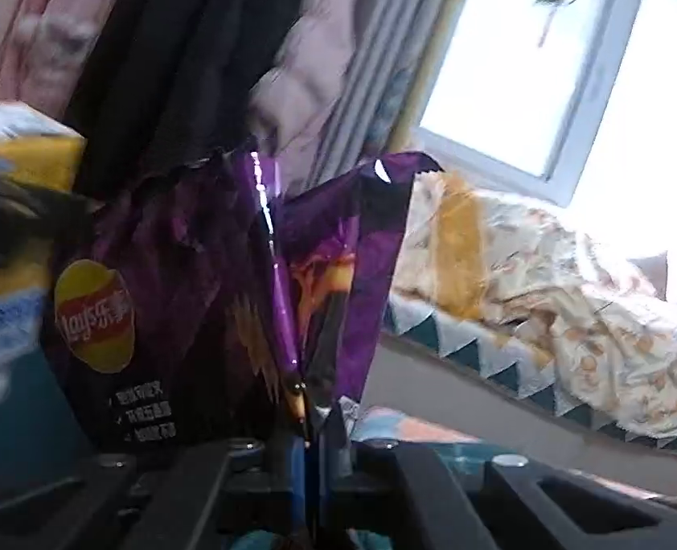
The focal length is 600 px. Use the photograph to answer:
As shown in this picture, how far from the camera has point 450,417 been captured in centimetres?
164.1

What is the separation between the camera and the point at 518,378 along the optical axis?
1.612 m

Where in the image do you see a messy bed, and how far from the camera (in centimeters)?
(565,308), 163.1 centimeters

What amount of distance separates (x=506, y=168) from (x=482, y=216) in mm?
450

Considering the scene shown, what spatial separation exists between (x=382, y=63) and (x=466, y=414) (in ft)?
3.165

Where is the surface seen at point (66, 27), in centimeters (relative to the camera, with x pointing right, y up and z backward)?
(-49.8, 45.9, -96.5)

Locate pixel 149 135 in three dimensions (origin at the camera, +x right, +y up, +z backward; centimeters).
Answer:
(-30.7, 22.9, -93.6)

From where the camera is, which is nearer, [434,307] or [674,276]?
[434,307]

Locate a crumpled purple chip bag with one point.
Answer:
(236,308)

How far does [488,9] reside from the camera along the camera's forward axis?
6.821ft

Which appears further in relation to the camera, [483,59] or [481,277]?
[483,59]

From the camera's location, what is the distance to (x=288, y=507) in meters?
0.094

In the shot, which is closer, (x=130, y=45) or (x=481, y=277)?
(x=130, y=45)

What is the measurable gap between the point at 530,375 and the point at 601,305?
313mm

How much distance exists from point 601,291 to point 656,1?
135.0 centimetres

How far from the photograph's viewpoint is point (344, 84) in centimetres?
128.9

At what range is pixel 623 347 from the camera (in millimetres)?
1637

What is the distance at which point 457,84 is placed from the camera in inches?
84.86

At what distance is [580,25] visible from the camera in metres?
2.100
